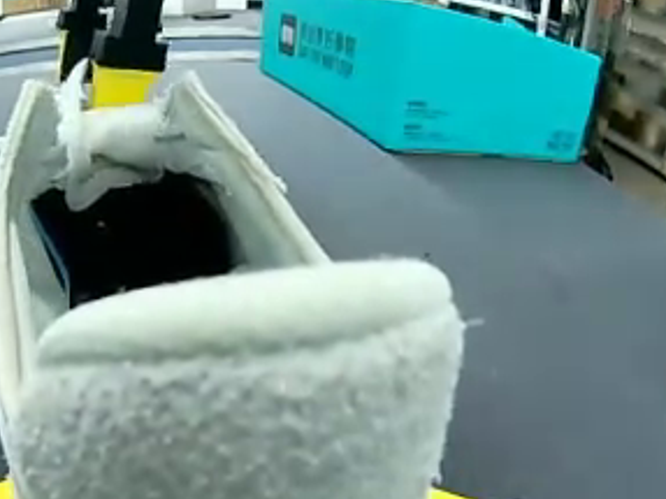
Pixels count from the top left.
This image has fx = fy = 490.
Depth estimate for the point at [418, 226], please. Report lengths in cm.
32.0
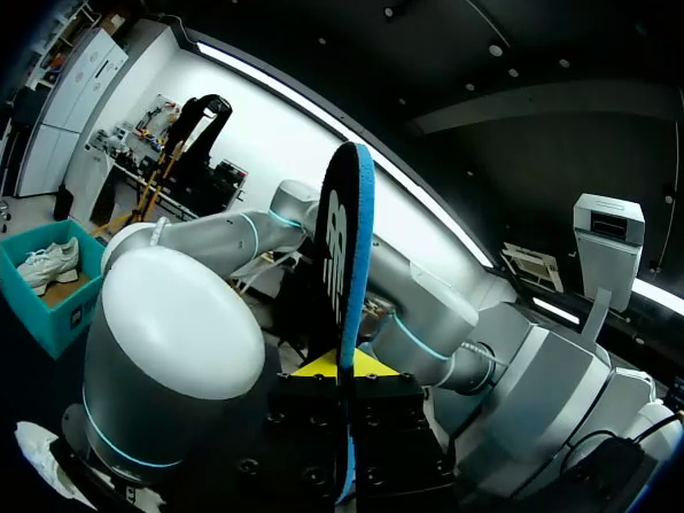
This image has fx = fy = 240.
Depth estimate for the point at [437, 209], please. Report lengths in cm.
348.3
